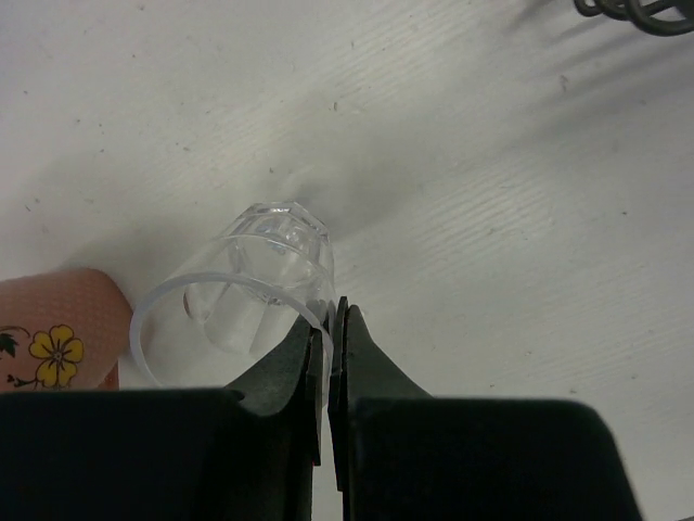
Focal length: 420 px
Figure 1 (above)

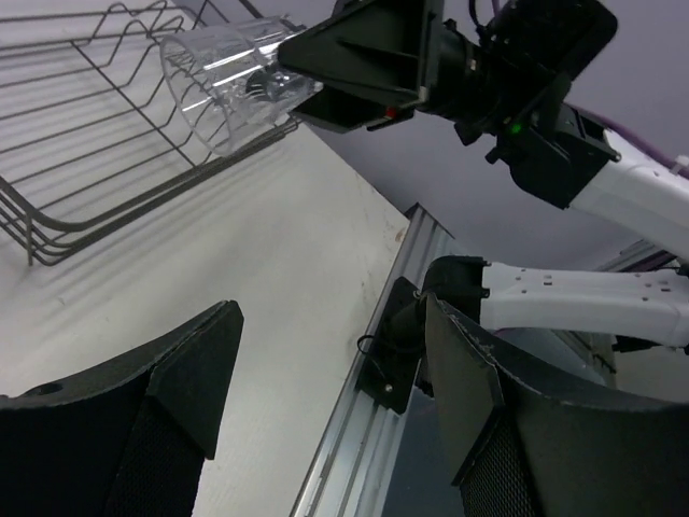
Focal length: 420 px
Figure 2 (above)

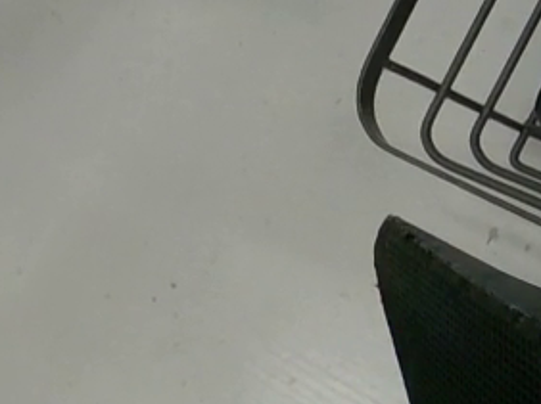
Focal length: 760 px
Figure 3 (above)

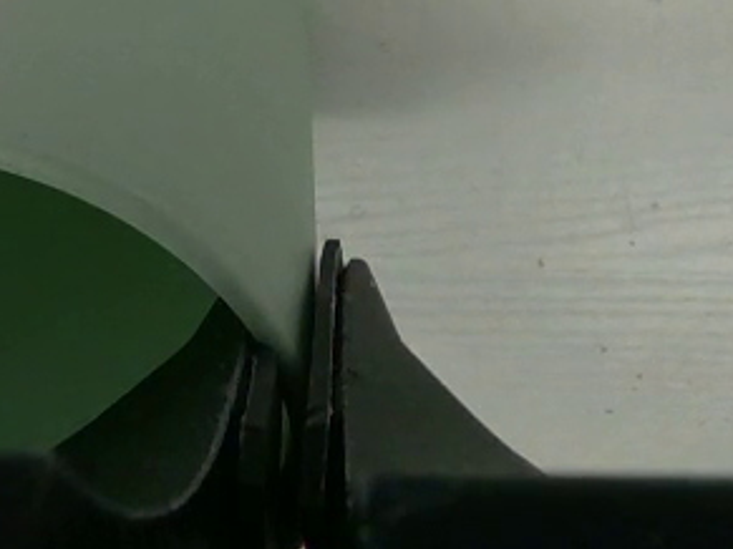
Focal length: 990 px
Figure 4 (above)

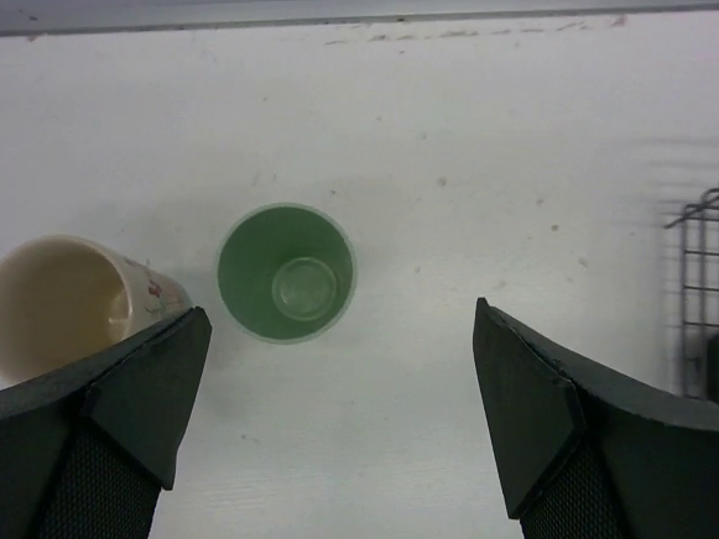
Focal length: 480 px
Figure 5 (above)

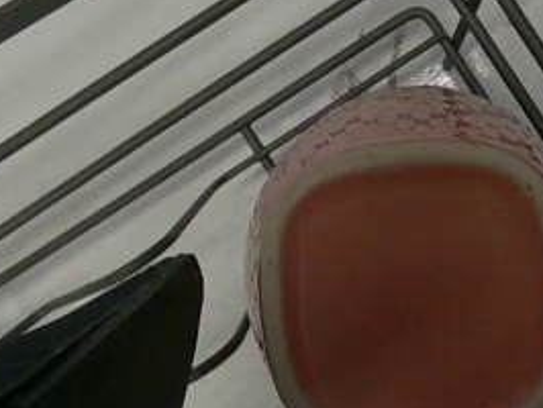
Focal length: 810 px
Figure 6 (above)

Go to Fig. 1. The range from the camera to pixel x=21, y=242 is 234 mm.
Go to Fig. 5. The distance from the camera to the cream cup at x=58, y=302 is 329 mm.
